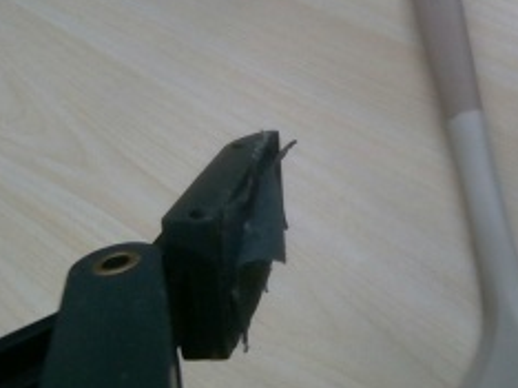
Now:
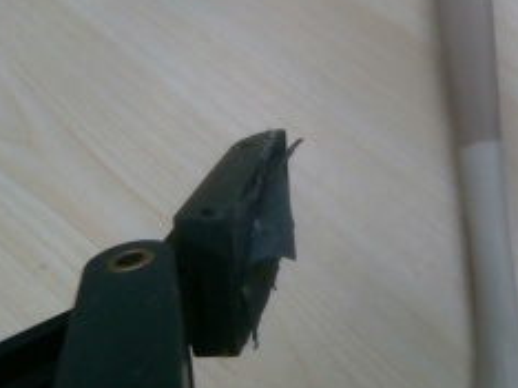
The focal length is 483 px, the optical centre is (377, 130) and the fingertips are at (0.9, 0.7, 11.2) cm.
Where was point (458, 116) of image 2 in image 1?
[442, 97]
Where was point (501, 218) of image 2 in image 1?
[491, 175]
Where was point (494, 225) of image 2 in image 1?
[485, 181]
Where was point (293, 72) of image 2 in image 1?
[299, 83]
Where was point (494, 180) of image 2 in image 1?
[481, 144]
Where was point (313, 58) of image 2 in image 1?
[315, 71]
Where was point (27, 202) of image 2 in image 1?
[85, 209]
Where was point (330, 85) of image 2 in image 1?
[332, 89]
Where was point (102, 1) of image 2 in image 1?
[137, 49]
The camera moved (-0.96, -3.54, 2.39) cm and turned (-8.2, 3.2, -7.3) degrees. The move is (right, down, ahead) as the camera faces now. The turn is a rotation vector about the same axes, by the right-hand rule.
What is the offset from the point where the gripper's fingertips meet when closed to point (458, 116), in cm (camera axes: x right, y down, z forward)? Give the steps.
Same point in image 1: (442, 97)
Lens distortion: small
With the camera's turn undone = (442, 97) rotated by (8.2, -3.2, 7.3) degrees = (424, 34)
Disparity in y = 34 − 116 = -82 px
Pixels from centre = 34 − 130 = -96 px
Depth = (focal length × move down − pixels from centre × move ahead) / disparity = (483 × (-3.54) − (-96) × 2.39) / (-82) = (-1709.82 − (-229.44)) / (-82) = -1480.38 / (-82) = 18.1 cm
Right of the camera = (x − centre x) × depth / focal length = (458 − 377) × 18.1 / 483 = 3.0 cm
Down from the camera = (y − centre y) × depth / focal length = (116 − 130) × 18.1 / 483 = -0.5 cm
Offset = (right, down, depth) − fingertips = (3.0, -0.5, 18.1) − (0.9, 0.7, 11.2) = (2.1, -1.2, 6.9) cm
Would the fingertips close on that exact spot? no
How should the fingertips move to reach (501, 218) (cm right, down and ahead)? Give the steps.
Same point in image 1: (491, 175)
Lens distortion: small
With the camera's turn undone = (491, 175) rotated by (8.2, -3.2, 7.3) degrees = (460, 118)
Disparity in y = 118 − 218 = -100 px
Pixels from centre = 118 − 130 = -12 px
Depth = (focal length × move down − pixels from centre × move ahead) / disparity = (483 × (-3.54) − (-12) × 2.39) / (-100) = (-1709.82 − (-28.68)) / (-100) = -1681.14 / (-100) = 16.8 cm
Right of the camera = (x − centre x) × depth / focal length = (501 − 377) × 16.8 / 483 = 4.3 cm
Down from the camera = (y − centre y) × depth / focal length = (218 − 130) × 16.8 / 483 = 3.1 cm
Offset = (right, down, depth) − fingertips = (4.3, 3.1, 16.8) − (0.9, 0.7, 11.2) = (3.4, 2.4, 5.6) cm
Would the fingertips close on that exact spot? no
